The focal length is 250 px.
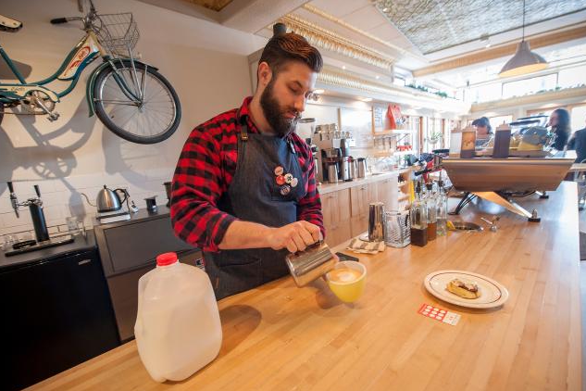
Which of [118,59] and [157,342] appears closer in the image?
[157,342]

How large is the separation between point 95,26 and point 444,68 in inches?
262

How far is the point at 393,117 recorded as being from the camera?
5.48 metres

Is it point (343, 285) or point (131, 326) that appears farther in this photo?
point (131, 326)

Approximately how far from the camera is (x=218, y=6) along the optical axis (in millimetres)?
2835

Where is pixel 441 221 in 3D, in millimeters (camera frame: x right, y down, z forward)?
(863, 155, 1441)

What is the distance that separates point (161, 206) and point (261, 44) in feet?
8.30

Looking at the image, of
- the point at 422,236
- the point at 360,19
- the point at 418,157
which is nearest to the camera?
the point at 422,236

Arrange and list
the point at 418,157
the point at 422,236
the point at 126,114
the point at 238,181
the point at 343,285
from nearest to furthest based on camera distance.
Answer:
the point at 343,285 → the point at 238,181 → the point at 422,236 → the point at 126,114 → the point at 418,157

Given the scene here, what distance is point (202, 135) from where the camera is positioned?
1.02m

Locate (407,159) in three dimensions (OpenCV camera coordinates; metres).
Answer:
(2.82, -0.87, 6.09)

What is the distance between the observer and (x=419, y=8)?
3.37 metres

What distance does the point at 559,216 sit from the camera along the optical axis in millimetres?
1636

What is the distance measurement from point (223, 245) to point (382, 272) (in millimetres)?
679

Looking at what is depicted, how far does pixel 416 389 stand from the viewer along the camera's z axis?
1.79ft

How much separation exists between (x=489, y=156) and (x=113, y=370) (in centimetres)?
233

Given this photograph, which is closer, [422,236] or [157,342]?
[157,342]

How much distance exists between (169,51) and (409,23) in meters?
3.46

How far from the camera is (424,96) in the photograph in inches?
248

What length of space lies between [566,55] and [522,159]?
10.3m

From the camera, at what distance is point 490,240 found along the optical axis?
1.33 metres

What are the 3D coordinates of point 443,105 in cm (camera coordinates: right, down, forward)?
(465, -278, 764)

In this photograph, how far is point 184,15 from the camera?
2724mm
